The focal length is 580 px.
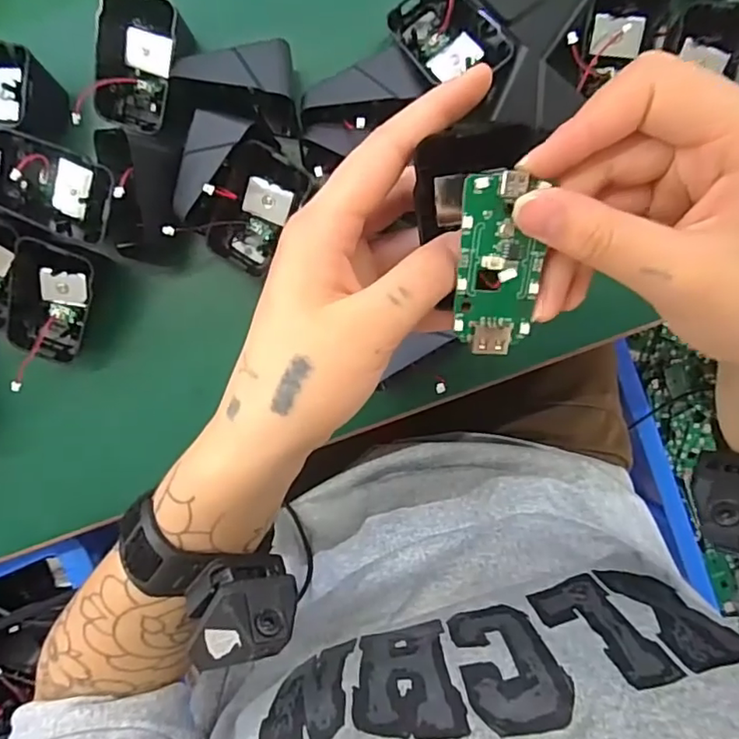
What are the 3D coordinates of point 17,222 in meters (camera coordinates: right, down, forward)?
(-0.192, -0.080, 0.315)

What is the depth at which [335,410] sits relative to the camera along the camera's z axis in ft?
0.682

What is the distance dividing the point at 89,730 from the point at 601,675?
9.02 inches

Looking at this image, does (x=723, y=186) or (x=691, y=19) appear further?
(x=691, y=19)

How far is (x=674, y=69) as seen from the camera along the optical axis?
0.171m

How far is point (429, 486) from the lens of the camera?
42.5 cm

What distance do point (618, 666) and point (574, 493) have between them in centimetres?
20.5

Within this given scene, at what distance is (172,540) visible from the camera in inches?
9.51

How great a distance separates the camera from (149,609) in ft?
0.873

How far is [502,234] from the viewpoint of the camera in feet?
0.665

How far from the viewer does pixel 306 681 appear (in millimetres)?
268

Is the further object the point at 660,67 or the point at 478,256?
the point at 478,256

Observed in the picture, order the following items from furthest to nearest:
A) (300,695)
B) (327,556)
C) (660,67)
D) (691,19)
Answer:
(327,556)
(691,19)
(300,695)
(660,67)

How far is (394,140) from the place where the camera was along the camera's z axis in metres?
0.203

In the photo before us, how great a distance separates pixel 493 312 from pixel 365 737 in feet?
0.549

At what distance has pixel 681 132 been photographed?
6.85 inches

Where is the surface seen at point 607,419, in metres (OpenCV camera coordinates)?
(0.203, 0.043, 0.493)

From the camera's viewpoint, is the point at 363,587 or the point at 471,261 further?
the point at 363,587

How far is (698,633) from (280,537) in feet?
0.921

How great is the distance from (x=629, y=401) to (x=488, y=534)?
0.325m

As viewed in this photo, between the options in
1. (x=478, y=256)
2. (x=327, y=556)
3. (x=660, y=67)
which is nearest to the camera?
(x=660, y=67)

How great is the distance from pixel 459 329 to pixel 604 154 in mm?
75

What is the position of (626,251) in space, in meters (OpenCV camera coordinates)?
(0.083, -0.038, 0.186)
